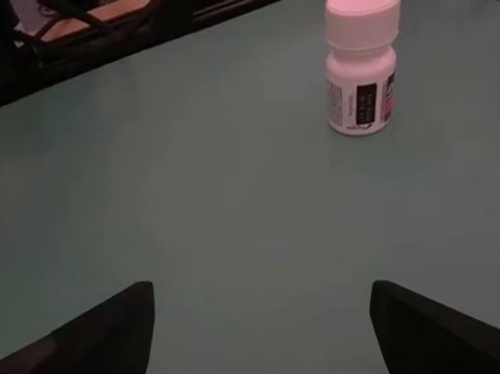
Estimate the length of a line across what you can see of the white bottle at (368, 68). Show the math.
Physical size: about 3.2 cm
Opposite edges: (326, 68), (394, 68)
Apparent size = 394 - 326 = 68 px
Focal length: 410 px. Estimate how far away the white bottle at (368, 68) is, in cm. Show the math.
Depth = focal length * physical size / apparent size = 410 * 3.2 / 68 = 19.3 cm
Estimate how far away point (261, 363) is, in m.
0.154
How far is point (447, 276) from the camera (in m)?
0.160
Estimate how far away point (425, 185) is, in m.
0.191
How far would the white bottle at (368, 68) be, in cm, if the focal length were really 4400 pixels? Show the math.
Depth = focal length * physical size / apparent size = 4400 * 3.2 / 68 = 207.1 cm
